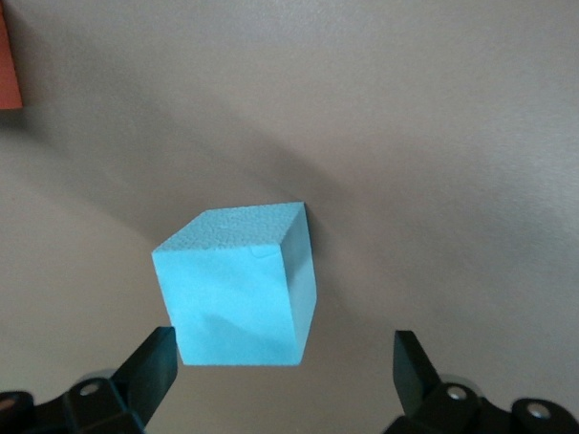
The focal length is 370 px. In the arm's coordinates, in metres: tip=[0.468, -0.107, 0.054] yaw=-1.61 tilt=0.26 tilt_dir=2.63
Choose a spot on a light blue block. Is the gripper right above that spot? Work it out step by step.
Light blue block: pixel (236, 271)
Spot straight below the gripper: (286, 345)
Offset right in the image ≈ -0.019 m
Offset up in the image ≈ 0.037 m
Image right, in the arm's axes = (cos(yaw), sin(yaw)) = (cos(-1.61), sin(-1.61)) = (-0.039, -0.999)
Image up, in the arm's axes = (-sin(yaw), cos(yaw)) = (0.999, -0.039)
Move = offset right × image right + offset up × image up = -0.019 × (-0.039, -0.999) + 0.037 × (0.999, -0.039) = (0.038, 0.018) m
Target = tip + move = (0.468, -0.107) + (0.038, 0.018) = (0.506, -0.089) m
Distance to move = √(0.038² + 0.018²) = 0.042 m
Lined up (within 0.02 m)? 0.042 ≥ 0.02, so no
